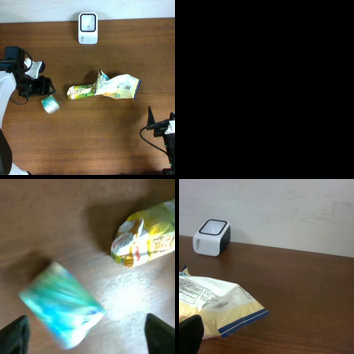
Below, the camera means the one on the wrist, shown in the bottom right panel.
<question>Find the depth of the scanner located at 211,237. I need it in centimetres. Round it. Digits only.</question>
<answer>49</answer>
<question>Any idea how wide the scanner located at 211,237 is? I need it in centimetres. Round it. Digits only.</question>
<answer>12</answer>
